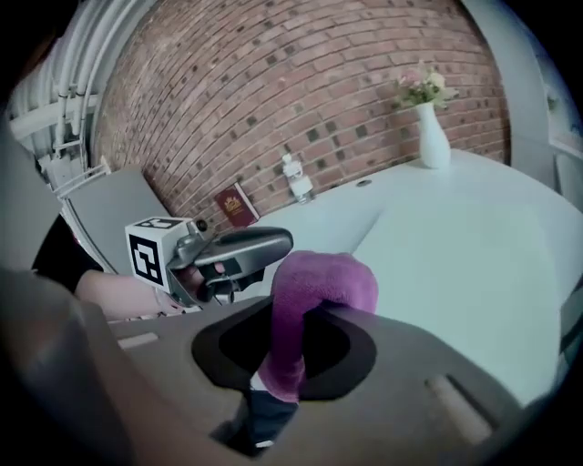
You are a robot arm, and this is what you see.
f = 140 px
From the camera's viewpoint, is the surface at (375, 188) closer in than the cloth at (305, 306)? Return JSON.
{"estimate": false}

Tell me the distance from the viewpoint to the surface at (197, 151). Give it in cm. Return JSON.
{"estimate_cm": 57.0}

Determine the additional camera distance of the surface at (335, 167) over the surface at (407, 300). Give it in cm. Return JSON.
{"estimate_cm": 38.7}

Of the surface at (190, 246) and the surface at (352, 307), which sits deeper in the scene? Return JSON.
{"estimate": "surface at (190, 246)"}

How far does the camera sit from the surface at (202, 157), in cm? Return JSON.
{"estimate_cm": 58.5}

